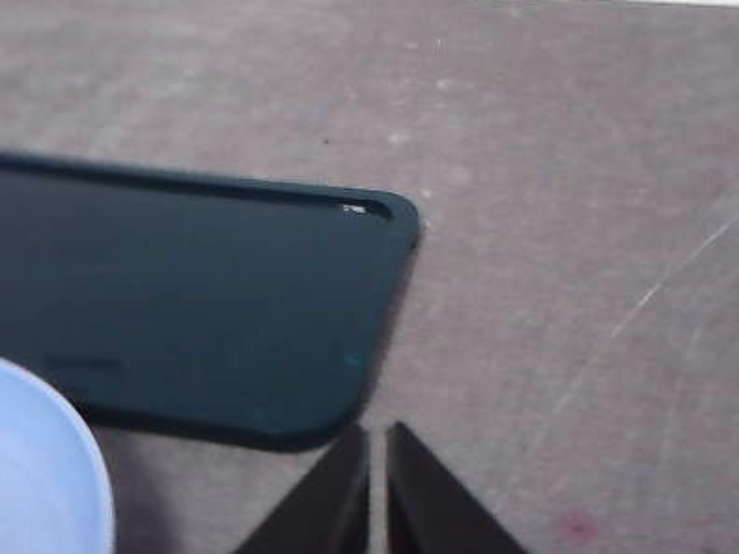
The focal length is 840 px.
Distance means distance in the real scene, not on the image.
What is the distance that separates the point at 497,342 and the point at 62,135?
0.288 metres

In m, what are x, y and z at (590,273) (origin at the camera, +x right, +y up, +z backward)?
(0.096, 0.002, -0.365)

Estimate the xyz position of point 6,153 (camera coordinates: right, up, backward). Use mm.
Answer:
(-191, 65, -446)

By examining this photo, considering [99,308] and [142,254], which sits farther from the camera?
[142,254]

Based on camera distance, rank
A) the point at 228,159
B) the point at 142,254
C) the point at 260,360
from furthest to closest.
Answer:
the point at 228,159, the point at 142,254, the point at 260,360

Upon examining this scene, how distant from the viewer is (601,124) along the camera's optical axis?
1.600 ft

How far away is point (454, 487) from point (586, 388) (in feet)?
0.708

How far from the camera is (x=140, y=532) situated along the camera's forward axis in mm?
260

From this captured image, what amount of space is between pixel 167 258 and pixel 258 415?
10.9 centimetres

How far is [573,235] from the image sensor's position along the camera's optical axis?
39.0 centimetres

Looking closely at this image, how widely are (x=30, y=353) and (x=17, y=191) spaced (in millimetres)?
130

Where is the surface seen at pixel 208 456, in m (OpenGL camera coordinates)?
(-0.054, -0.059, -0.283)

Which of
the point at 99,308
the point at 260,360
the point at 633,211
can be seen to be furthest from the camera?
the point at 633,211

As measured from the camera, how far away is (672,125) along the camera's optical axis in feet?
1.589

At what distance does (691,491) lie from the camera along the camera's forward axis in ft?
0.878

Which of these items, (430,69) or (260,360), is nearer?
(260,360)

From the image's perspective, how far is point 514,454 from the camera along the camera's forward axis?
0.923 ft

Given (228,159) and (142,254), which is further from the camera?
(228,159)

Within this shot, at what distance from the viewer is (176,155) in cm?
45.5

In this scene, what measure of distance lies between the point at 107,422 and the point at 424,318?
126mm

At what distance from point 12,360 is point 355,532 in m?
0.260

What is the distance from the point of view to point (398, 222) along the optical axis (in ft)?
1.262

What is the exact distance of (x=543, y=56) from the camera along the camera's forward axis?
57.8cm
